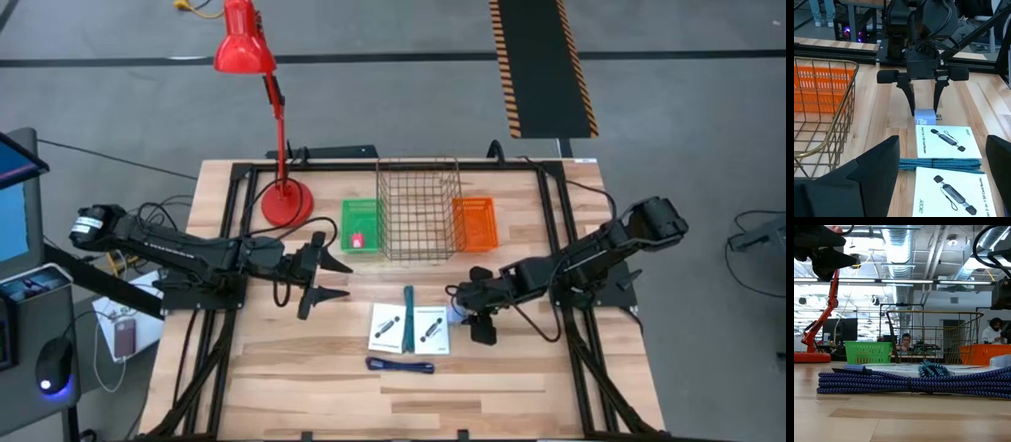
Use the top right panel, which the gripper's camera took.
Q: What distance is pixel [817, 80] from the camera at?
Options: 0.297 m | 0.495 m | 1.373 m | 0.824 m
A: 0.495 m
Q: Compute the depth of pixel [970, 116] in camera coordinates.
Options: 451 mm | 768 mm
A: 451 mm
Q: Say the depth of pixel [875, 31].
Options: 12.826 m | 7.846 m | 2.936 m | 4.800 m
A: 2.936 m
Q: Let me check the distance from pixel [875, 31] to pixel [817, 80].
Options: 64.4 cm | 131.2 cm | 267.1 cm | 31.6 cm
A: 267.1 cm
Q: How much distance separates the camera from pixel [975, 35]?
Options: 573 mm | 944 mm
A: 573 mm
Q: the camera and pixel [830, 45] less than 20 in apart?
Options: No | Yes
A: No
